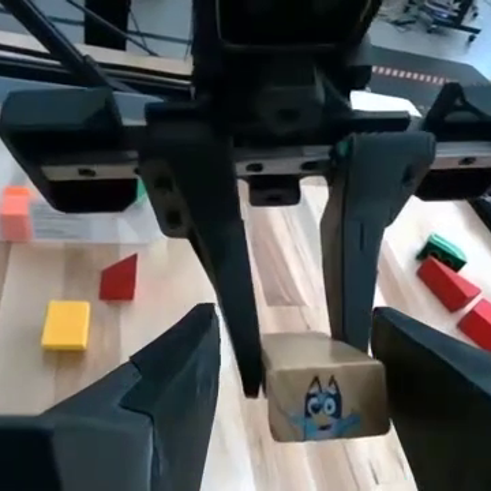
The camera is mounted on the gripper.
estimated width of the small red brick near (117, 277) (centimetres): 3.0
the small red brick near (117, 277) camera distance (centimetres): 37.1
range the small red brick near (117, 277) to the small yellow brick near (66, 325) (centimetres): 6.1
